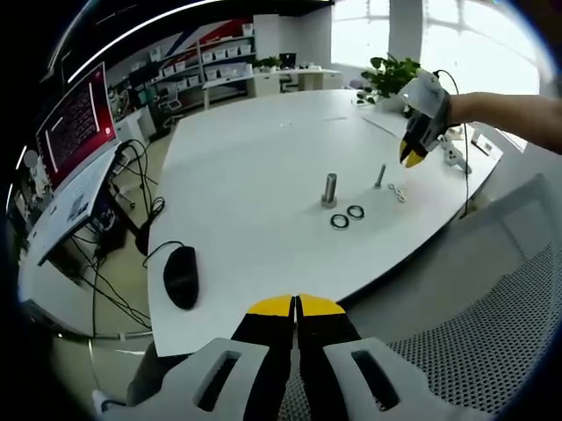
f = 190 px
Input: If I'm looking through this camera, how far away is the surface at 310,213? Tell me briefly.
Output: The camera sees the surface at 310,213 at a depth of 35.5 centimeters.
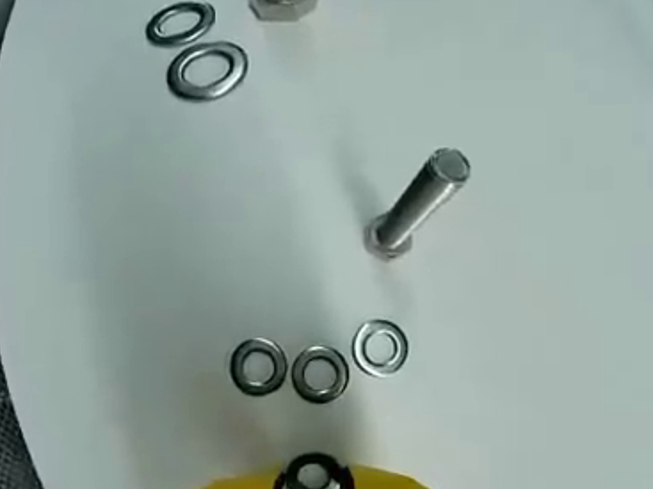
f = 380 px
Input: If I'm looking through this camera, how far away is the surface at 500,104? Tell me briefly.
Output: The camera sees the surface at 500,104 at a depth of 16.5 centimeters.
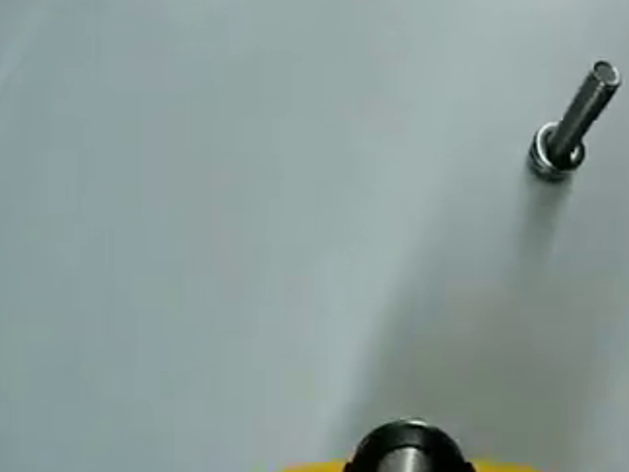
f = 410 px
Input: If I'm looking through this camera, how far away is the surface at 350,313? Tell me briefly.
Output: The camera sees the surface at 350,313 at a depth of 15.2 centimeters.
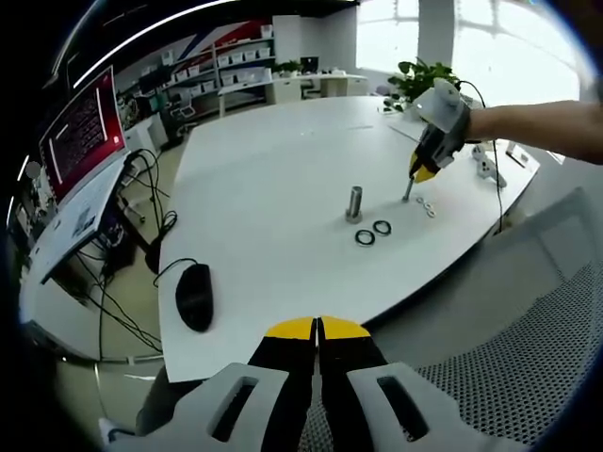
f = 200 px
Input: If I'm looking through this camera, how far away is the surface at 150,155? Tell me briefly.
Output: The camera sees the surface at 150,155 at a depth of 234.8 centimeters.
